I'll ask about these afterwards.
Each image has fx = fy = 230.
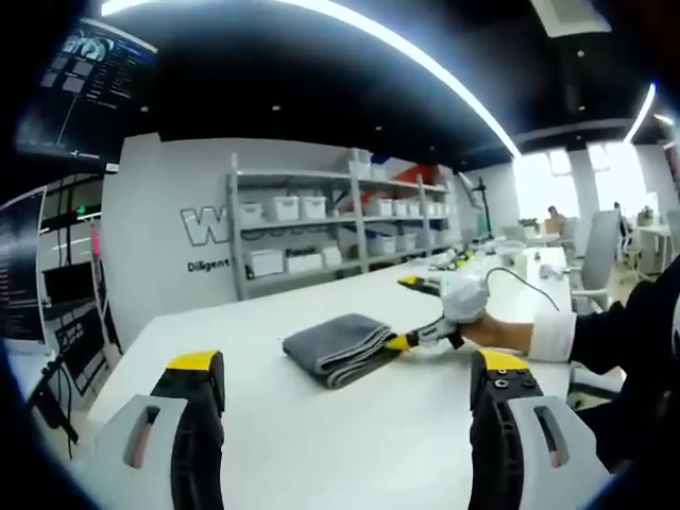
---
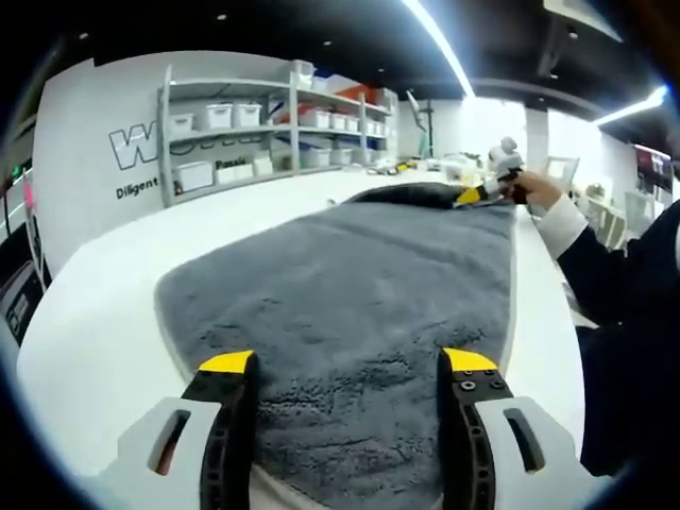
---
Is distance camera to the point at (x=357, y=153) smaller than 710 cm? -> yes
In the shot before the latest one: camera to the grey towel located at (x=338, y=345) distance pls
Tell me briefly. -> 37 cm, roughly.
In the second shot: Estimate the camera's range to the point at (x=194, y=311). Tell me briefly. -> That's 15 cm.
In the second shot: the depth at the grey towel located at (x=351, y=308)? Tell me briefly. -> Close to 15 cm.
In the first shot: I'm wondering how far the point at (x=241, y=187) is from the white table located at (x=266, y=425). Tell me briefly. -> I get 275 cm.
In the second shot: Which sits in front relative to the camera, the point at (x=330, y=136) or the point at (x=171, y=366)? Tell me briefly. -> The point at (x=171, y=366).
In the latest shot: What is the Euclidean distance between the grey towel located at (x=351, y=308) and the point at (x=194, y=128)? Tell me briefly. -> approx 252 cm
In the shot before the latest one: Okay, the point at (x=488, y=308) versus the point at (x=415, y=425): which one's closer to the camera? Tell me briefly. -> Should be the point at (x=415, y=425).
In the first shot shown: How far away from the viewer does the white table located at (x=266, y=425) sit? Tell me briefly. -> The camera is 22 cm from the white table located at (x=266, y=425).
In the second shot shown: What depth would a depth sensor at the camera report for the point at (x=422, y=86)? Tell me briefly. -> Approximately 422 cm.
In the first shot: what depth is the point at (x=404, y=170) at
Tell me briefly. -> Somewhere near 450 cm.
